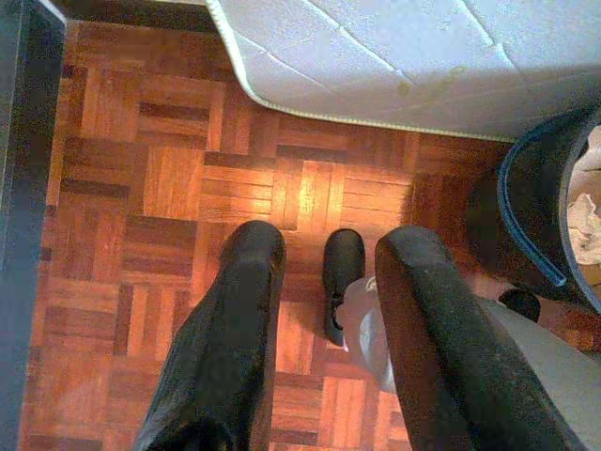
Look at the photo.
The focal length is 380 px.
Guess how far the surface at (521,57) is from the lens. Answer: approximately 38.2 centimeters
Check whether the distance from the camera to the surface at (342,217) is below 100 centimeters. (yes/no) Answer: yes
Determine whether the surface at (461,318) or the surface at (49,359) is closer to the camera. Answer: the surface at (461,318)
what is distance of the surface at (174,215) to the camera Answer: approximately 66.6 centimeters
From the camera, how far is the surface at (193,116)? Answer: approximately 66.4 centimeters
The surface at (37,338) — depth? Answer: approximately 66.9 centimeters
